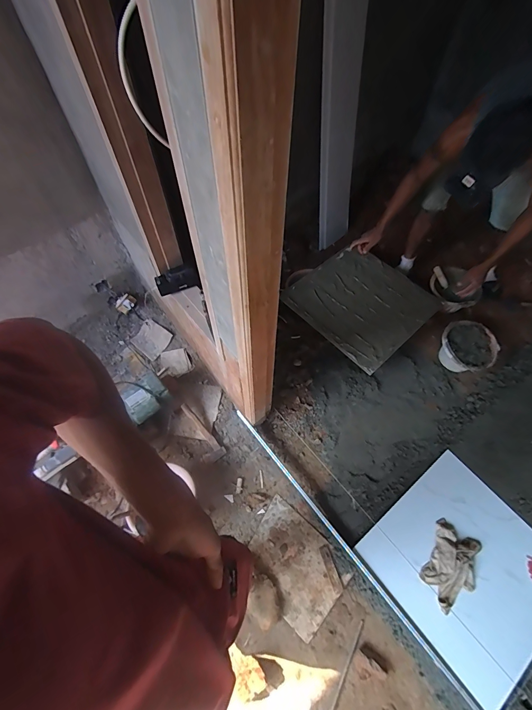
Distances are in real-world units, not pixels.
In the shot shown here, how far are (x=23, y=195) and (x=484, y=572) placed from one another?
2.028 meters

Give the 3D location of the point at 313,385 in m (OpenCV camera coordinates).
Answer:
(0.226, 0.144, 1.585)

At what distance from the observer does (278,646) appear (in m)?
1.135

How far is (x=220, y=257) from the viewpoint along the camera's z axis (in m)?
0.652

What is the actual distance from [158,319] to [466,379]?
1.482 meters

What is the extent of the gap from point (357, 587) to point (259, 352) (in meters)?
0.964

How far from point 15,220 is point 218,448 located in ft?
3.612

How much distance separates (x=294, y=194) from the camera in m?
1.815

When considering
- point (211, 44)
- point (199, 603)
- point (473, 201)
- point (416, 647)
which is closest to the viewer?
point (211, 44)

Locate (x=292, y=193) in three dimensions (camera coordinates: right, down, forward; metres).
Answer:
(0.141, -0.870, 1.810)

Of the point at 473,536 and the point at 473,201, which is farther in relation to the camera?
the point at 473,536

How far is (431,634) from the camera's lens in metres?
1.115

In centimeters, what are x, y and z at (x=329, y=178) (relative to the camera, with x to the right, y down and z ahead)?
(32.3, -90.4, 171.1)

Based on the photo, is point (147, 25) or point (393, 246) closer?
point (147, 25)

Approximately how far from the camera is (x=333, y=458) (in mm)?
1433

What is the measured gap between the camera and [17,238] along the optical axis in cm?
115.6

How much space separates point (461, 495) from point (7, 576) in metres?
1.479

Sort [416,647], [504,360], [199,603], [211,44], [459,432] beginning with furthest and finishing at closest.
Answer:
[504,360] > [459,432] > [416,647] > [199,603] > [211,44]

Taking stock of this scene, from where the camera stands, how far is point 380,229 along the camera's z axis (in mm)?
1505

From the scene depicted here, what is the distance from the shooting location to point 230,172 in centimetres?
45.4

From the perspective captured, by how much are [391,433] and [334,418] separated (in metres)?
0.252

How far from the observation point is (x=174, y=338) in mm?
1563

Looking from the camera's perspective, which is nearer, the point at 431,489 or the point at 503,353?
the point at 431,489
